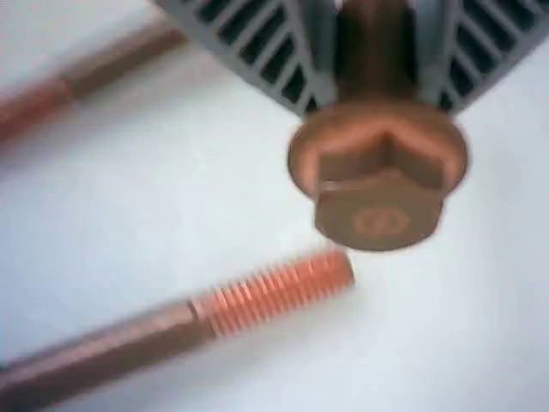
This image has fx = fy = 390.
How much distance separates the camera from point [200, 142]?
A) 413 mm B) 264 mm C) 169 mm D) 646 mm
C)
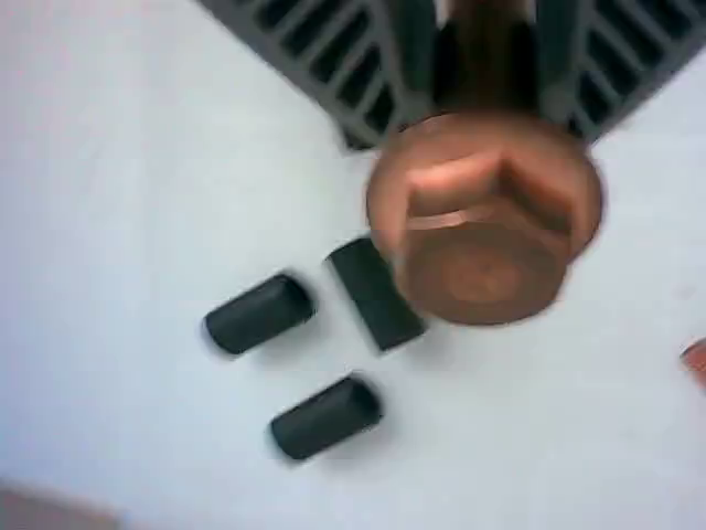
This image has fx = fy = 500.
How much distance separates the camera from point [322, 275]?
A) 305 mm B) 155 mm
A)
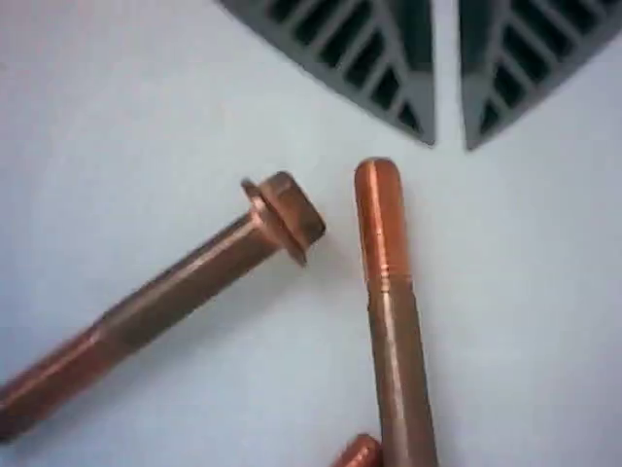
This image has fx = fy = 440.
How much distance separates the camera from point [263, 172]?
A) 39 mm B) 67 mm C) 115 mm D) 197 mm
D)
